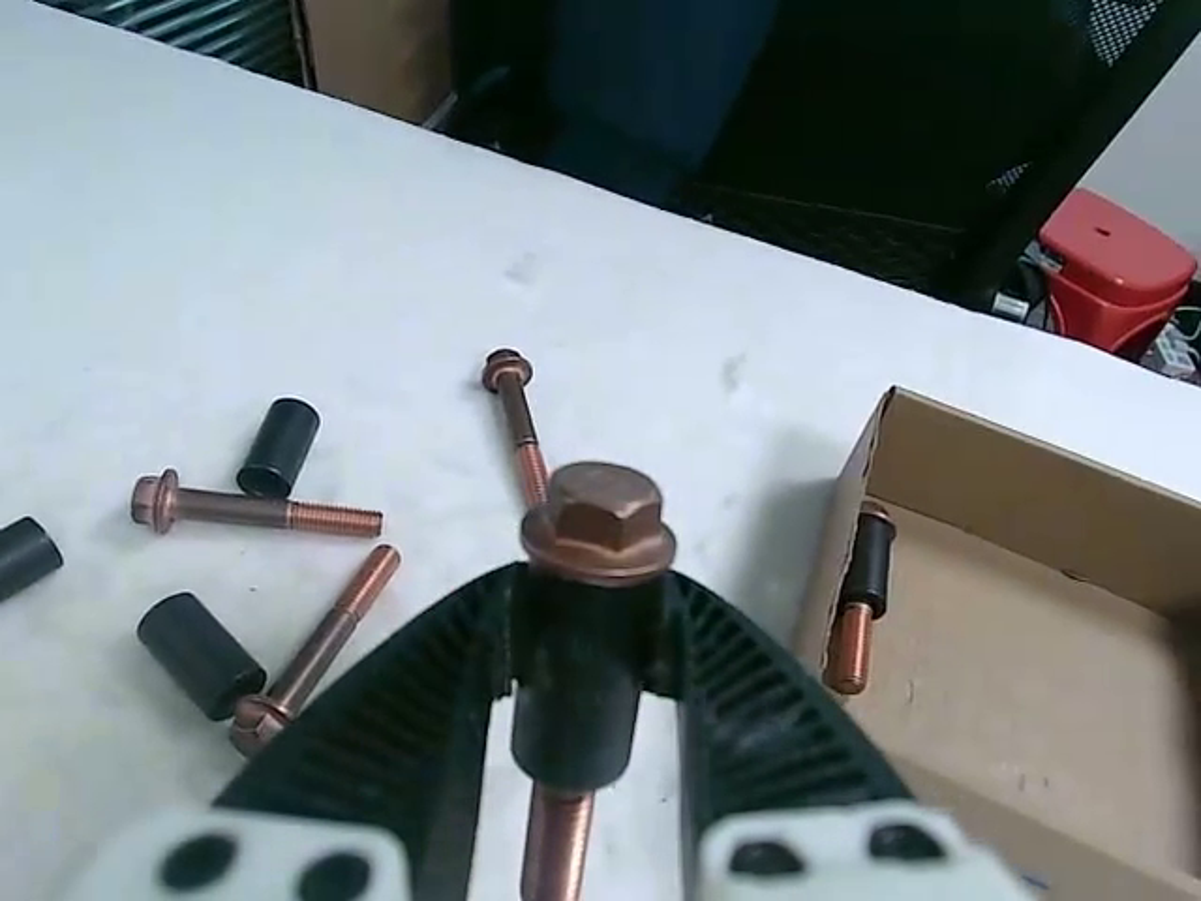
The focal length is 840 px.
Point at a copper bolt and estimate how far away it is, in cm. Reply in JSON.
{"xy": [259, 714], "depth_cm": 21.9}
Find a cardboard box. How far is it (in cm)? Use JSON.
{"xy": [1033, 699], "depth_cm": 28.4}
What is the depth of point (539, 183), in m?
0.475
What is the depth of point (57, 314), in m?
0.328
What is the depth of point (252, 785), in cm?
8.3
